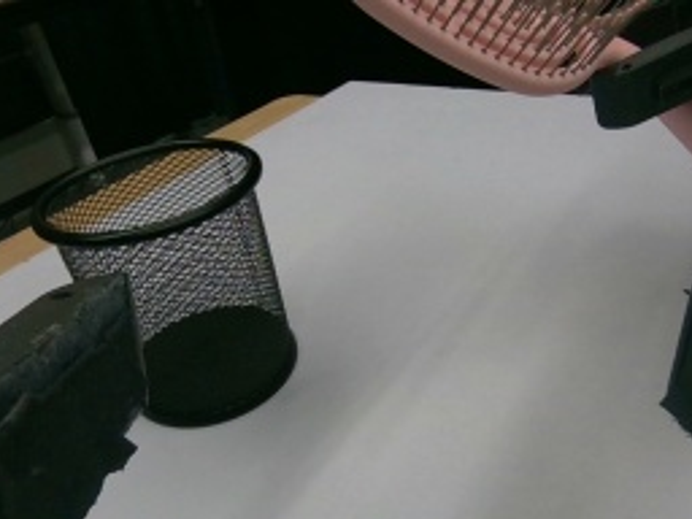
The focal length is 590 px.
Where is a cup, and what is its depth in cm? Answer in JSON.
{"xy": [214, 363], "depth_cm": 24.9}
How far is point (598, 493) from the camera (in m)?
0.210
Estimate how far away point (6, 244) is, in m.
0.477
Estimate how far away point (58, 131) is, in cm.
169.2
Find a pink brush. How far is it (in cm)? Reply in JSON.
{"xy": [533, 47], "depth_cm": 17.7}
